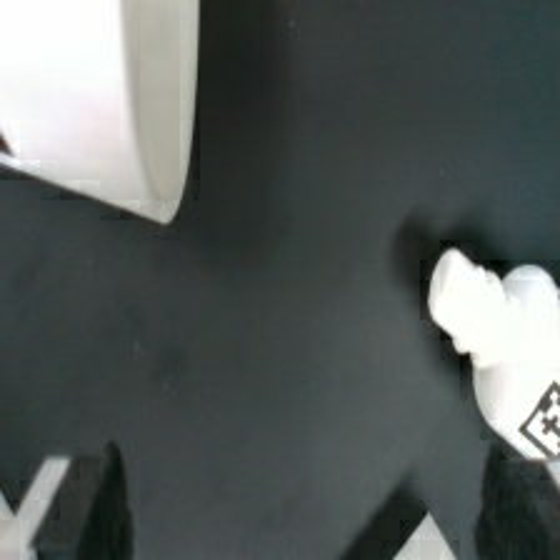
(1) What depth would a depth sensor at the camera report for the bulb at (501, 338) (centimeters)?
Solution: 16.9
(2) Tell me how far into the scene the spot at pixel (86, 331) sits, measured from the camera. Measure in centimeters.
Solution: 16.8
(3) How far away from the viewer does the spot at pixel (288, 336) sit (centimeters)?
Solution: 18.3
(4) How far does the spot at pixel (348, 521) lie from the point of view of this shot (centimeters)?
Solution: 19.7
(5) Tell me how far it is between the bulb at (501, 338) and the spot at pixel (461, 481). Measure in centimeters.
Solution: 5.8
